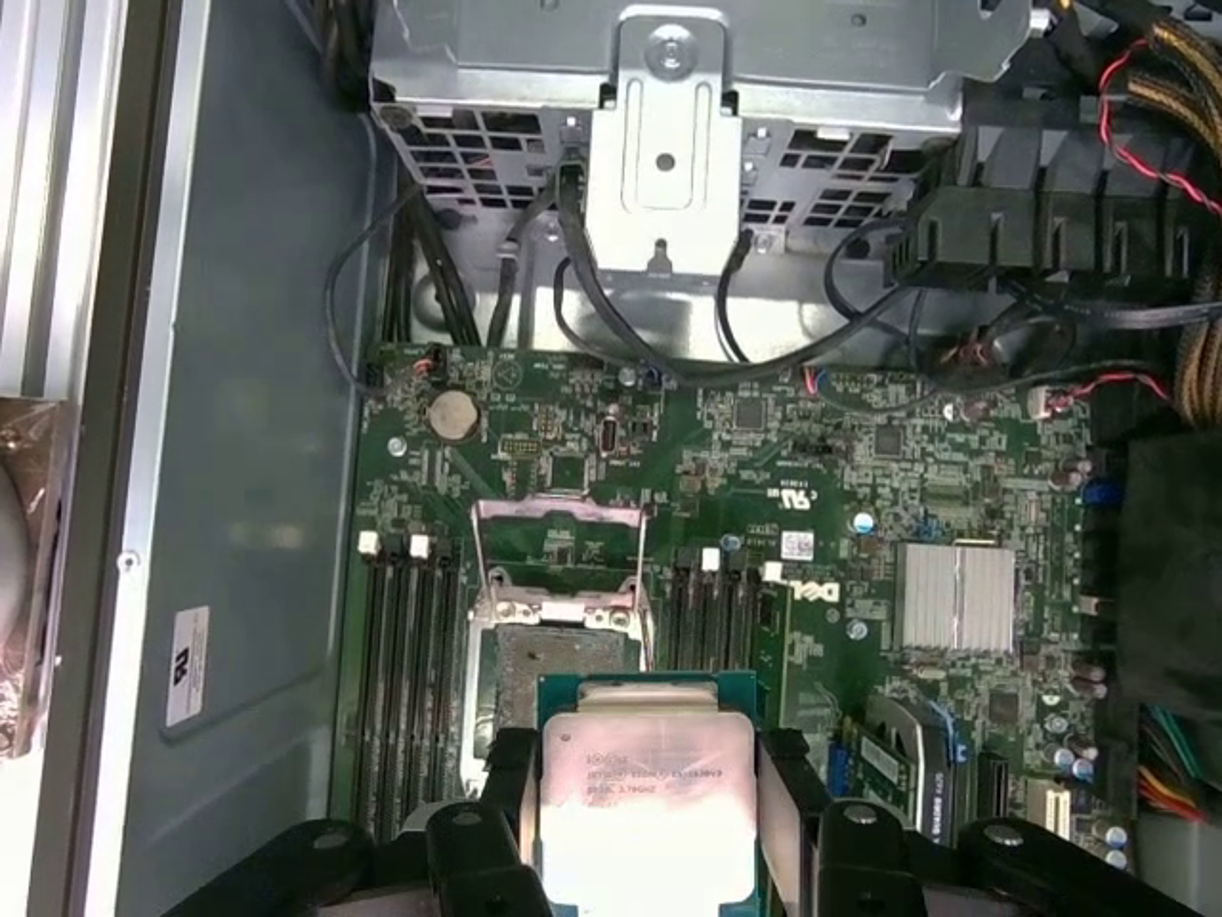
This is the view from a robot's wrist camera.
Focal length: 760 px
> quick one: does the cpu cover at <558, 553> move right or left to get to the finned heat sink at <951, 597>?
right
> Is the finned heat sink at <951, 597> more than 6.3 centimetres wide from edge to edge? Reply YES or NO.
NO
